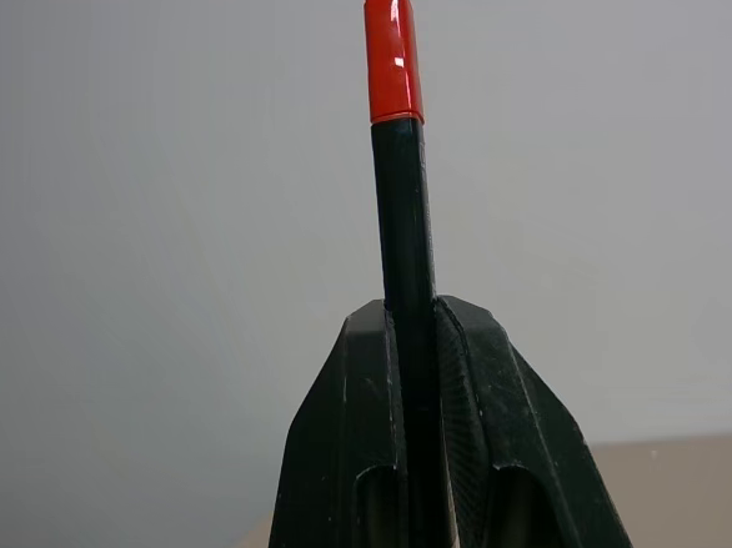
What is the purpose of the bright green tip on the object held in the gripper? The tip is red, not green.
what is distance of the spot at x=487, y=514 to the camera 6.0 cm.
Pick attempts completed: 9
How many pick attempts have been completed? 9 pick attempts
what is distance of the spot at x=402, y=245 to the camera 9.6 cm.
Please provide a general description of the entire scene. Two dark gripper fingers hold a slender, dark, pen-like object upright, and its upper end is red. Behind it is a plain, pale grey surface, with a beige area visible near the lower right.
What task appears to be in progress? The gripper appears to be holding a slender, pen-like object.
